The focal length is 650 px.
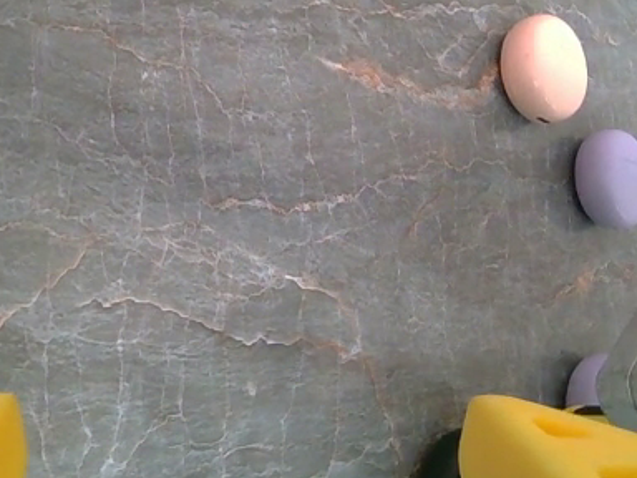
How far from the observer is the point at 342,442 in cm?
23.0

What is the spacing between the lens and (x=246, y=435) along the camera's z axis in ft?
0.668

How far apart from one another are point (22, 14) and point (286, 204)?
101mm

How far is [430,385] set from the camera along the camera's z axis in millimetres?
260

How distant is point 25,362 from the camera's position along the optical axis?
6.29 inches

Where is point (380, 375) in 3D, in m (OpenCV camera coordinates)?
(0.022, 0.049, 0.243)

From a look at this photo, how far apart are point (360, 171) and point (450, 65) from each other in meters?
0.074

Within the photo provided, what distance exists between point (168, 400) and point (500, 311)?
0.160m

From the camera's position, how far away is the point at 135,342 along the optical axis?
0.591 feet

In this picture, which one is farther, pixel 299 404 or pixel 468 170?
pixel 468 170

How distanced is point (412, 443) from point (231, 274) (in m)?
0.101

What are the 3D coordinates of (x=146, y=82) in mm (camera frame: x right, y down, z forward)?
(-51, -46, 186)

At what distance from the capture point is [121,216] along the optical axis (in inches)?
7.04

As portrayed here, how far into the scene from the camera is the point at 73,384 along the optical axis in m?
0.168

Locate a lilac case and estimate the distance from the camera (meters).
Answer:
(612, 178), 0.327 meters

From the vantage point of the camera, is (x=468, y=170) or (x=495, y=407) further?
(x=468, y=170)

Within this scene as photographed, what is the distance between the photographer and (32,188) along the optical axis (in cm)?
16.2

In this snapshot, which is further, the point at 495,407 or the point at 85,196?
the point at 85,196
